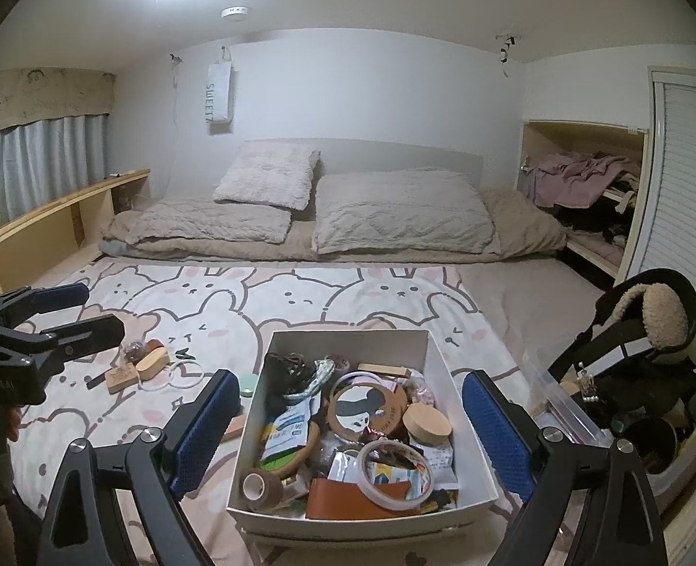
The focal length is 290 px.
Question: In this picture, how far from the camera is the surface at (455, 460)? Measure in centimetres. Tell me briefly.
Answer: The surface at (455, 460) appears at a camera distance of 31.1 cm.

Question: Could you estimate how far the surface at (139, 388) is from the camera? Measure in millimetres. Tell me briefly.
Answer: The surface at (139, 388) lies at roughly 445 mm from the camera.

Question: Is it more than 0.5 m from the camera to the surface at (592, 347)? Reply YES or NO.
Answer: NO

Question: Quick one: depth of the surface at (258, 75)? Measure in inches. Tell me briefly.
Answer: Relative to the camera, the surface at (258, 75) sits at a depth of 42.3 in.

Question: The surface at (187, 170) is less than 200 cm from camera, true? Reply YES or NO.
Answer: YES

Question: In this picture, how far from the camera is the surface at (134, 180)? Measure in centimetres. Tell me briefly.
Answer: The surface at (134, 180) lies at roughly 121.9 cm from the camera.

